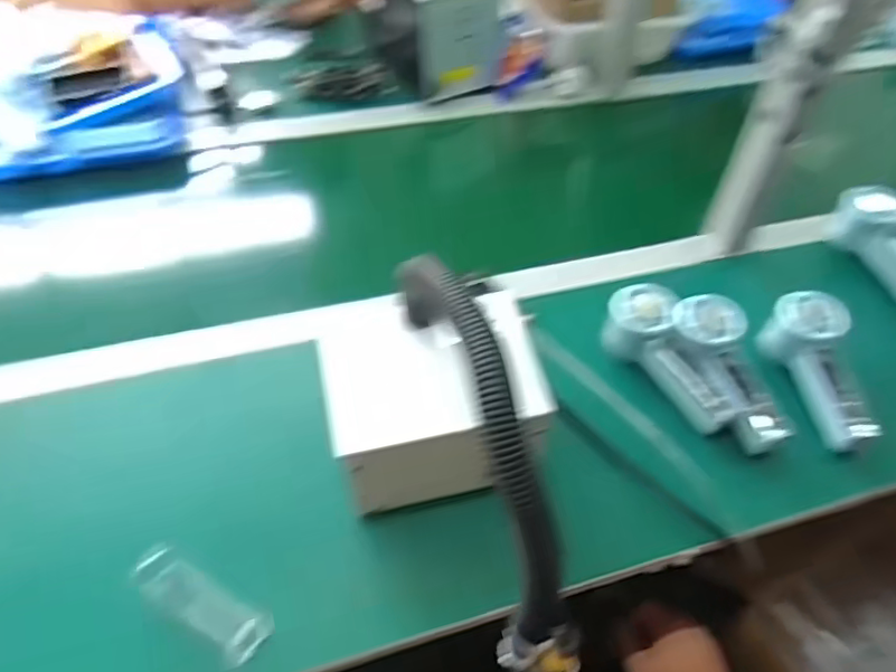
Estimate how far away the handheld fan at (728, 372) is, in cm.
59.4
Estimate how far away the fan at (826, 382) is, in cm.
61.7
